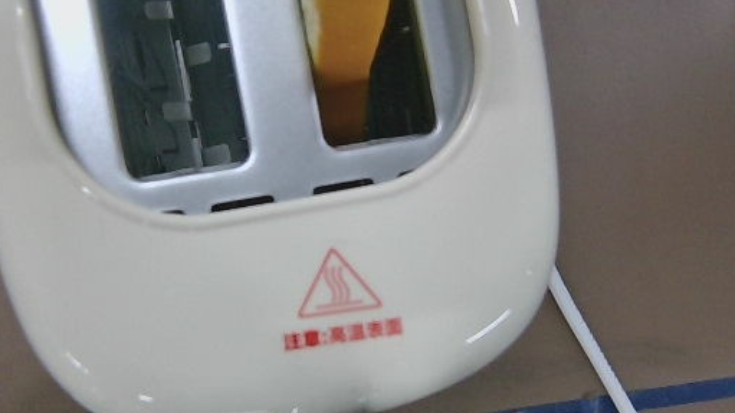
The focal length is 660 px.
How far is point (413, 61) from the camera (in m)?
0.15
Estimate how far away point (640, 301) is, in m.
0.32
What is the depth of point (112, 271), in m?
0.14
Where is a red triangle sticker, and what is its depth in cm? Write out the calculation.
Position in the image: (338, 291)
Endpoints: (312, 317), (358, 275)
Size in pixels = √((358 − 312)² + (317 − 275)²) = 62 px
True size ≈ 1.3 cm
Distance = focal length × true size / size in pixels = 660 × 1.3 / 62 = 13.8 cm
